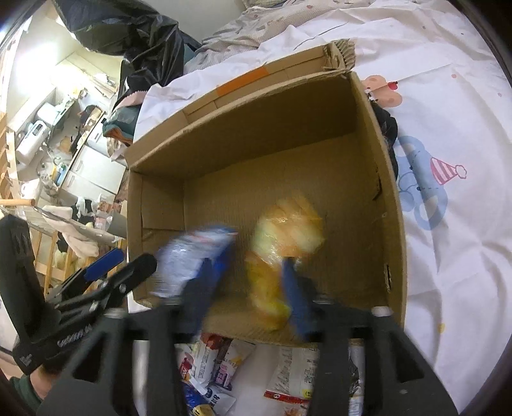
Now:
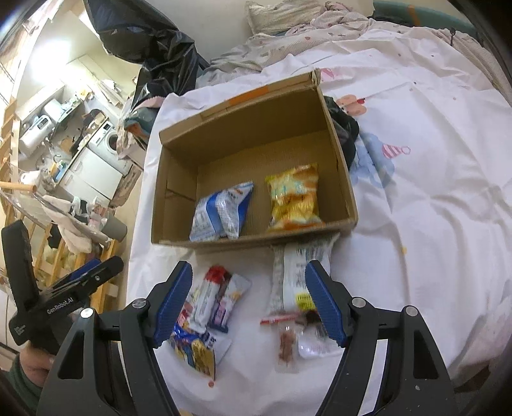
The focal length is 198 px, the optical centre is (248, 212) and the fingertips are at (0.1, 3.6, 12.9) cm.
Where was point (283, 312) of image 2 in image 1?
[288, 394]
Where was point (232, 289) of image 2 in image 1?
[232, 355]
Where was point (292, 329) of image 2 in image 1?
[296, 411]
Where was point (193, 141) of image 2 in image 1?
[172, 155]
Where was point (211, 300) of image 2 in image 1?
[210, 365]
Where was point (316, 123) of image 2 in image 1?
[344, 124]
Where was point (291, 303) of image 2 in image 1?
[297, 393]
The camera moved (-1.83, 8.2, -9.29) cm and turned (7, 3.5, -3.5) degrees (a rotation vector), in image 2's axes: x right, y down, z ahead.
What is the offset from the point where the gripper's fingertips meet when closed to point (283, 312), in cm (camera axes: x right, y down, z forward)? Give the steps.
Same point in image 1: (288, 394)
Lens distortion: too large to triangulate
Depth ≈ 20.0 cm
Right of the camera ≈ 4.0 cm
Down from the camera ≈ 11.2 cm
Offset = (right, down, depth) − fingertips = (4.0, 11.2, 20.0) − (0.1, 3.6, 12.9) = (3.9, 7.6, 7.1) cm
Would the fingertips close on that exact spot? no
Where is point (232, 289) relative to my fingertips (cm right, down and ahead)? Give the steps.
Same point in image 1: (232, 355)
Lens distortion: too large to triangulate
Depth ≈ 25.8 cm
Right of the camera ≈ -2.2 cm
Down from the camera ≈ 10.6 cm
Offset = (right, down, depth) − fingertips = (-2.2, 10.6, 25.8) − (0.1, 3.6, 12.9) = (-2.3, 7.0, 12.9) cm
Would the fingertips close on that exact spot? no
